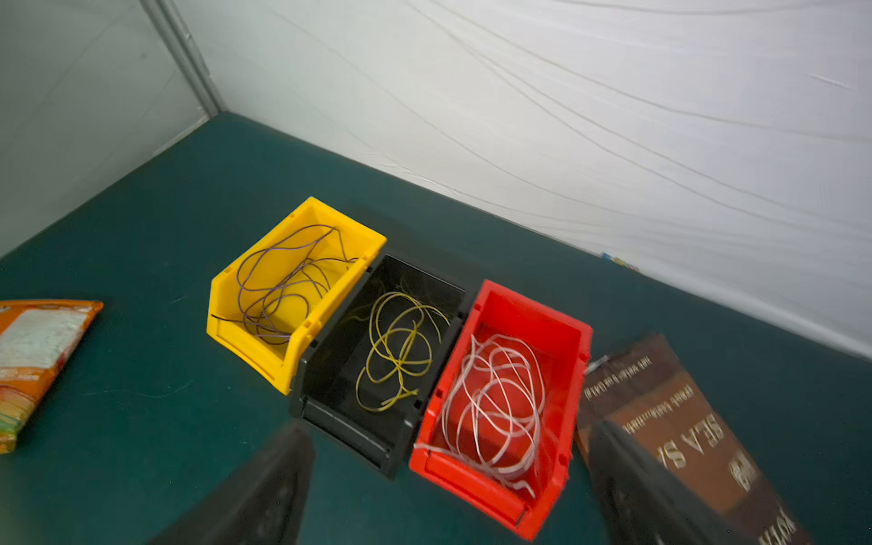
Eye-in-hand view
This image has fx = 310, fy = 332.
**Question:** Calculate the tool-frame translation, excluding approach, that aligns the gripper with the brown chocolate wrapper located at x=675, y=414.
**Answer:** right by 0.246 meters, down by 0.196 meters

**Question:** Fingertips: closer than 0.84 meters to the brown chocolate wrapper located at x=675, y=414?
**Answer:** yes

